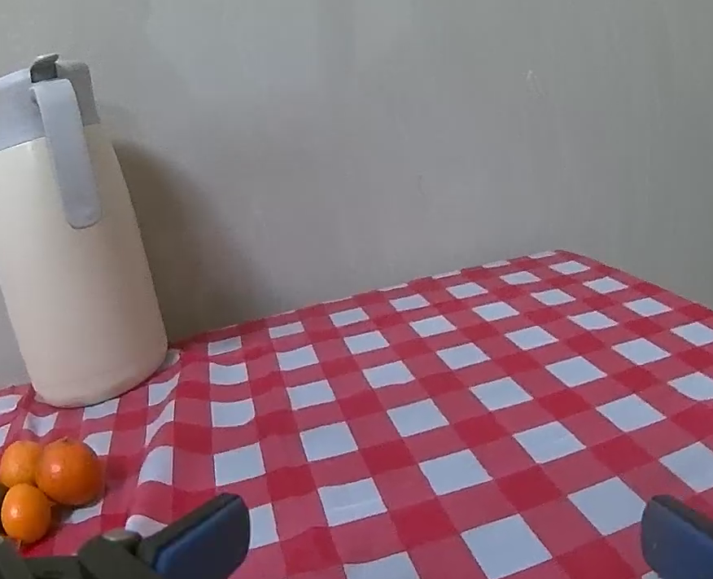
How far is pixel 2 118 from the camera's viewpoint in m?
0.38

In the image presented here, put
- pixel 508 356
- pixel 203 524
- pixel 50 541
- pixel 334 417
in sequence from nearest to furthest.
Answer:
pixel 203 524, pixel 50 541, pixel 334 417, pixel 508 356

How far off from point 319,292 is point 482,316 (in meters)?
0.19

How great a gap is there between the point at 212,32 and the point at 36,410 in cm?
36.3

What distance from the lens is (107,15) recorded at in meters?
0.49

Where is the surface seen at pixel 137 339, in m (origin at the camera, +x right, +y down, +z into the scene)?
(-0.174, 0.035, 0.458)

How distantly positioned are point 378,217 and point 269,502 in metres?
0.36

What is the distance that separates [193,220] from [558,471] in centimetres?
41.3

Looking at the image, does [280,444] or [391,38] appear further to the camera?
[391,38]

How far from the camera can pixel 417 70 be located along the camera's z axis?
1.897 ft

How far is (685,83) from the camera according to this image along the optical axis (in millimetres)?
654

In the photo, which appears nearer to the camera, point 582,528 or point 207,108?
point 582,528

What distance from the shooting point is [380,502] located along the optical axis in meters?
0.29

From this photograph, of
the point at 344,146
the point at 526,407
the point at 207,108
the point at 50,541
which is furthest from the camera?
the point at 344,146

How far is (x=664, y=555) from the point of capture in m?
0.10

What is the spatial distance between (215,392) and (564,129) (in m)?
0.46

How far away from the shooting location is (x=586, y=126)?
63.6cm

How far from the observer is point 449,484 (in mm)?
289

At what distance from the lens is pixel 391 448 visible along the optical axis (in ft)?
1.09

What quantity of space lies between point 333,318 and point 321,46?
259mm

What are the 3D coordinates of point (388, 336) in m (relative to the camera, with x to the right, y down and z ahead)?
(0.025, 0.037, 0.478)

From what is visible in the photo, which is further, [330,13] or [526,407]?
[330,13]

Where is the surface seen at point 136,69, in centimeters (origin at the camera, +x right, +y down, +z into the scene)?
(-20.8, -20.5, 51.4)
